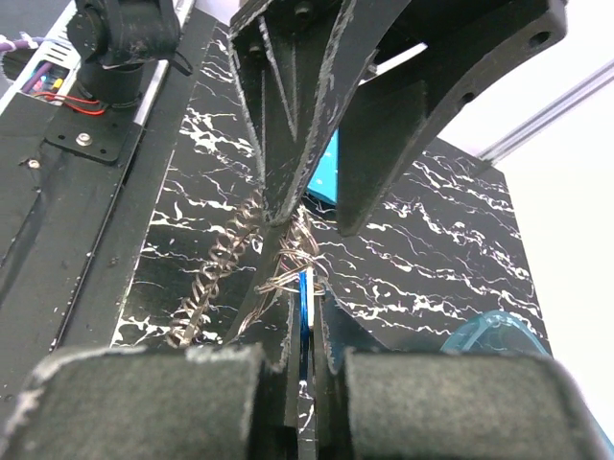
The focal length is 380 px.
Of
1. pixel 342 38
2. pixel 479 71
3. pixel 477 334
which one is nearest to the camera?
pixel 342 38

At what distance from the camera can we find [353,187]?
0.179 metres

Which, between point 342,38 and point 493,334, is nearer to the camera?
point 342,38

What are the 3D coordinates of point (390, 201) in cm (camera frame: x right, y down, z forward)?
(13.3, -5.4, 62.5)

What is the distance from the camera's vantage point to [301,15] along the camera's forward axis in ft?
0.450

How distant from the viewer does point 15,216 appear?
340 mm

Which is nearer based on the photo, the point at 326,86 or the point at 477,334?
the point at 326,86

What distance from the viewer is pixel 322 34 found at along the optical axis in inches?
5.41

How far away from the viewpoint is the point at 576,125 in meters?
0.750

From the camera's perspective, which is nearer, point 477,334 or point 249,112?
point 249,112

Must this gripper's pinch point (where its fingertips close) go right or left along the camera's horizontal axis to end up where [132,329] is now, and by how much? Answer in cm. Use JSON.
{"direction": "left", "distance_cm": 16.6}

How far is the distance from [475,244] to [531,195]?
225 mm

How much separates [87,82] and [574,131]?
84.9 centimetres

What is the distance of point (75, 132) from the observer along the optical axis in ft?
1.307

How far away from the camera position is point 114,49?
336 millimetres

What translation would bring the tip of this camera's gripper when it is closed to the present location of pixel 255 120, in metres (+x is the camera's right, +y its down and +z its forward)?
(-0.022, -0.068, 0.011)

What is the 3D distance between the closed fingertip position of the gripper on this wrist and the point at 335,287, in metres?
0.347

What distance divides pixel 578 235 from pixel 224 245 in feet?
2.127

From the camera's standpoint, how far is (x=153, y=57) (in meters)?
0.371

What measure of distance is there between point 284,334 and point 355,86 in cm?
8.8

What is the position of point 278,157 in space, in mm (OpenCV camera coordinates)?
(-13, -31, 154)

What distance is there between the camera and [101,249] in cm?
37.3

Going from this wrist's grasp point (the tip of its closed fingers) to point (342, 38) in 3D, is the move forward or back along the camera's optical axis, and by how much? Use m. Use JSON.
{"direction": "back", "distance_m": 0.033}

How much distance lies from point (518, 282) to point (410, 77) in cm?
67.3

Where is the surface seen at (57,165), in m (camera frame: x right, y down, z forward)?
(-0.259, -0.070, 0.379)

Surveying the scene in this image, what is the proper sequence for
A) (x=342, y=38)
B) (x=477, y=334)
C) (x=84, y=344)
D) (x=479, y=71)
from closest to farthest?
(x=342, y=38) → (x=479, y=71) → (x=84, y=344) → (x=477, y=334)

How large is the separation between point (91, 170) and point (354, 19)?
375 millimetres
